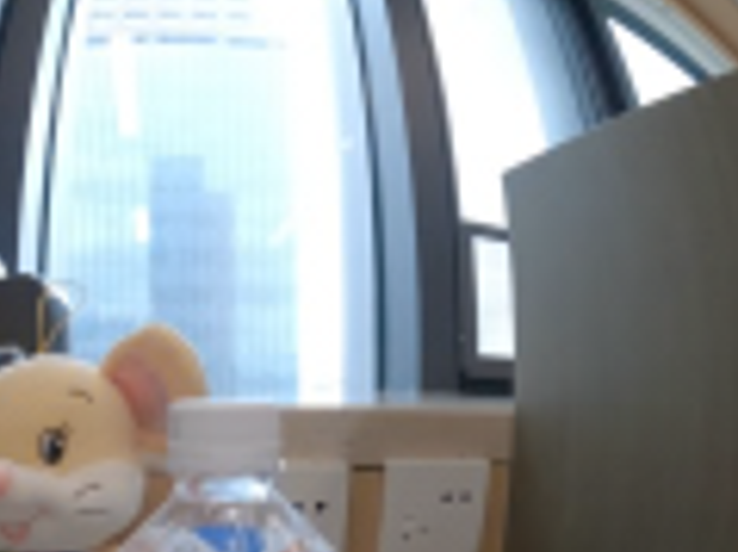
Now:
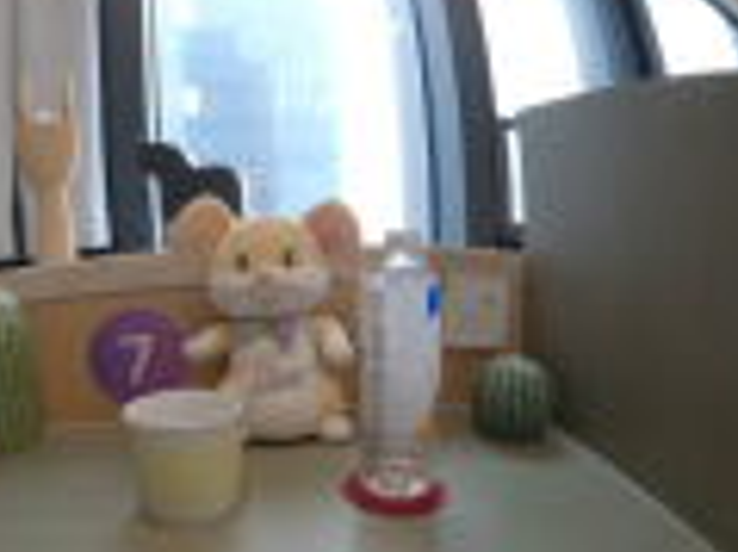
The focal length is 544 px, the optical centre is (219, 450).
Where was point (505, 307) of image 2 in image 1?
[481, 503]
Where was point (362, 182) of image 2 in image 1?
[291, 312]
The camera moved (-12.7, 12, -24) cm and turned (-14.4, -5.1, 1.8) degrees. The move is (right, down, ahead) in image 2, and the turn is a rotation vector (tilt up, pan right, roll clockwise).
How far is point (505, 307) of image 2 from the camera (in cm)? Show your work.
In image 1: (481, 503)
Lens distortion: too large to triangulate
Depth by eye ≈ 61.1 cm
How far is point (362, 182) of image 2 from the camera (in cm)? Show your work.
In image 1: (291, 312)
Lens distortion: too large to triangulate
Depth by eye ≈ 115.4 cm
